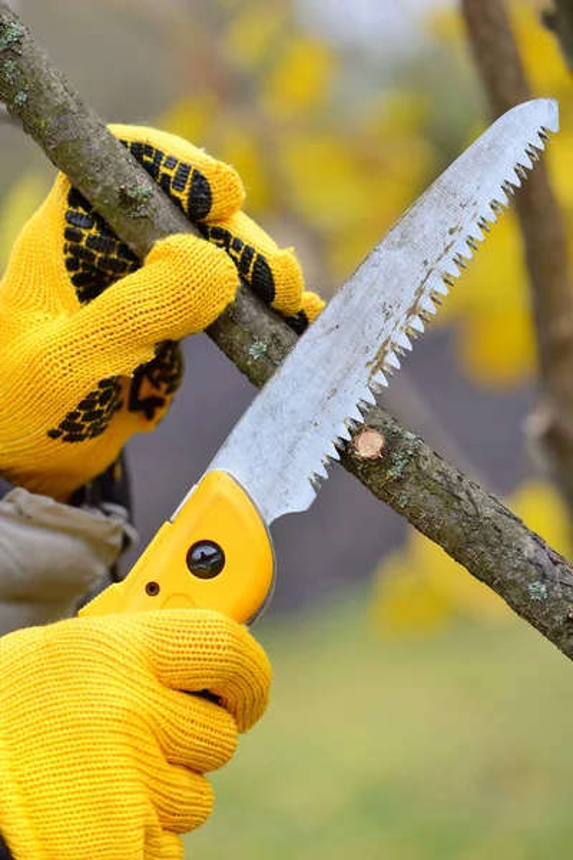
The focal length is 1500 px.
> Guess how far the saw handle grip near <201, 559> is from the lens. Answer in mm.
around 553 millimeters
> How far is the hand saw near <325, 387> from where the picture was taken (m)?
around 0.559 meters
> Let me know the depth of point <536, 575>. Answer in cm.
around 55.8 centimeters
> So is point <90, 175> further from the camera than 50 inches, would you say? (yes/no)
no
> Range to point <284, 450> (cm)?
around 55.8 centimeters
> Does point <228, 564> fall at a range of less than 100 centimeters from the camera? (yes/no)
yes
